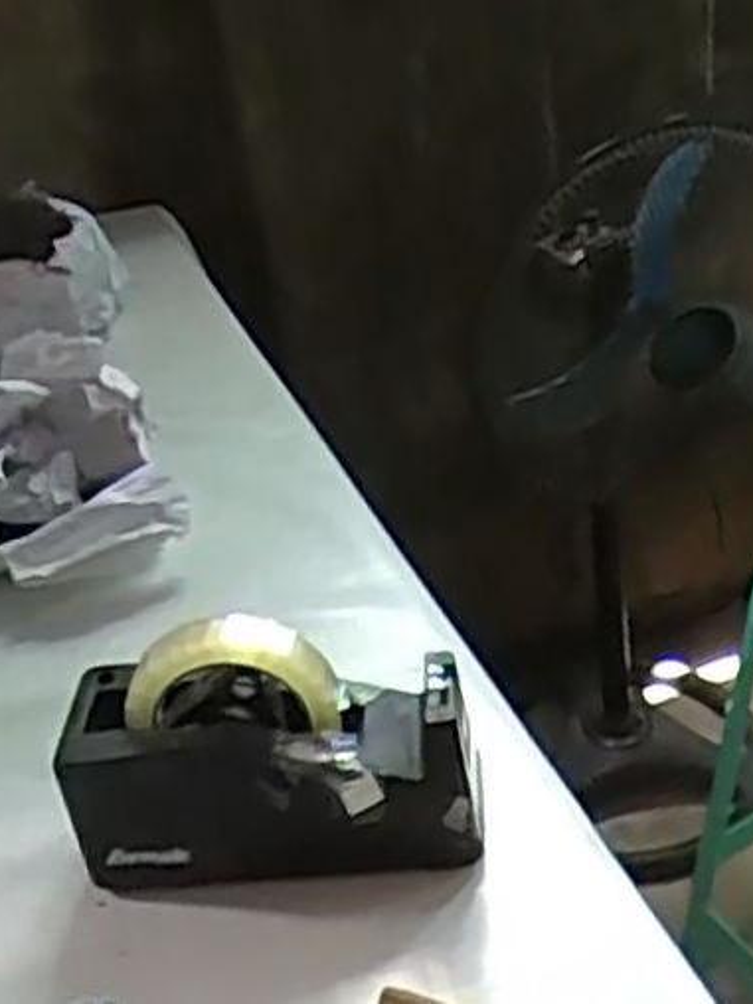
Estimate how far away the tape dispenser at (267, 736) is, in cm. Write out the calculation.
Edges: (51, 763), (470, 731)
True size: about 21.1 cm
Size in pixels = sqrt((470 - 51)^2 + (763 - 731)^2) = 420 px
Focal length: about 1320 px
Depth = focal length * true size / size in pixels = 1320 * 21.1 / 420 = 66.3 cm
